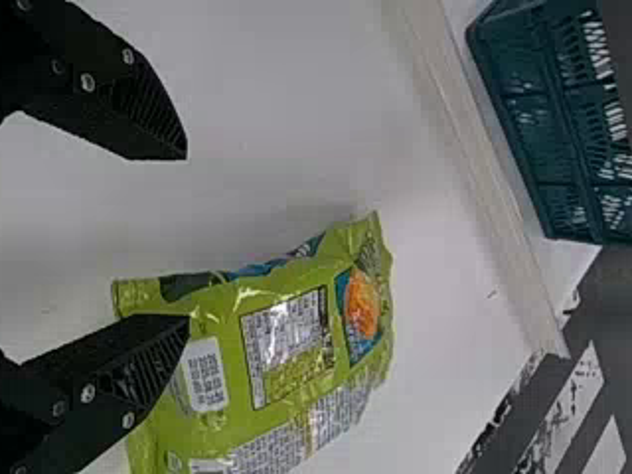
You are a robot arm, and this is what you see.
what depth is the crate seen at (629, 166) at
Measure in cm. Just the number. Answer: 42.0
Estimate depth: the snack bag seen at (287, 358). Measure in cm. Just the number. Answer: 27.1
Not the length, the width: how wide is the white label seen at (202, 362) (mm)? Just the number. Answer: 20
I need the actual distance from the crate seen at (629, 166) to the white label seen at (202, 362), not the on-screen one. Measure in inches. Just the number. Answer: 16.9
